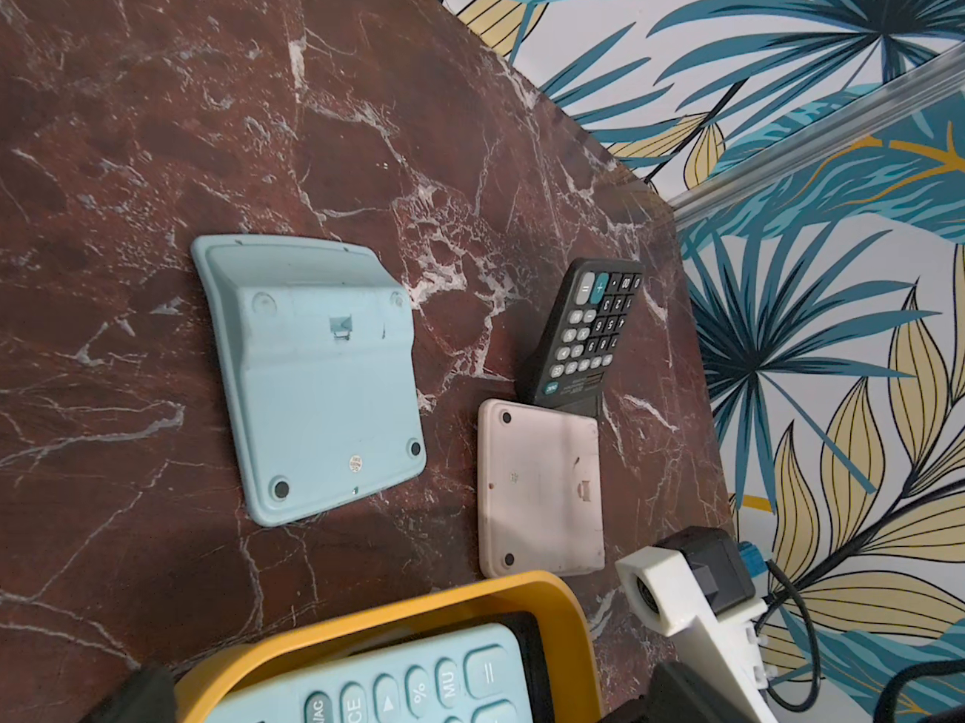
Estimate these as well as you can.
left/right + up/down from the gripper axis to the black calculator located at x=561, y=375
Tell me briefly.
Move 0.125 metres right and 0.077 metres down.
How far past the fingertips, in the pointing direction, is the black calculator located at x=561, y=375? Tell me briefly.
Around 0.311 metres to go.
